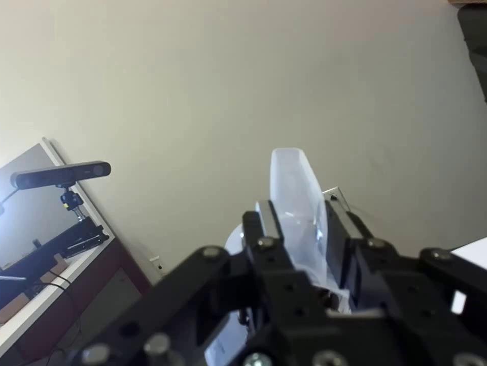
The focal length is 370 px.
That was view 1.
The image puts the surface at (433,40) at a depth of 4 ft.
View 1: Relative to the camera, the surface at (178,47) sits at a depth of 5 ft.
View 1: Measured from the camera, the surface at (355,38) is 5 ft away.
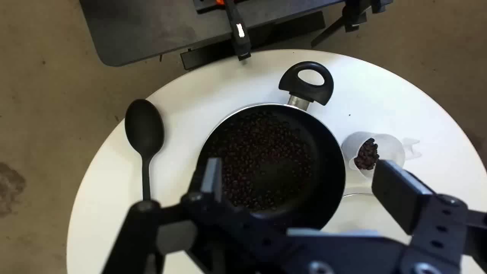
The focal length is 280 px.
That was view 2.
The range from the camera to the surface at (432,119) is 2 ft.
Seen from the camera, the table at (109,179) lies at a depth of 2 ft.
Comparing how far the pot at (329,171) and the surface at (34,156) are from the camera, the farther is the surface at (34,156).
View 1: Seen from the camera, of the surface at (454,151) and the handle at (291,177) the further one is the surface at (454,151).
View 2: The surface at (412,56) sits 5 ft from the camera.
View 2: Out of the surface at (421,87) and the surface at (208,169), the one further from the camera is the surface at (421,87).
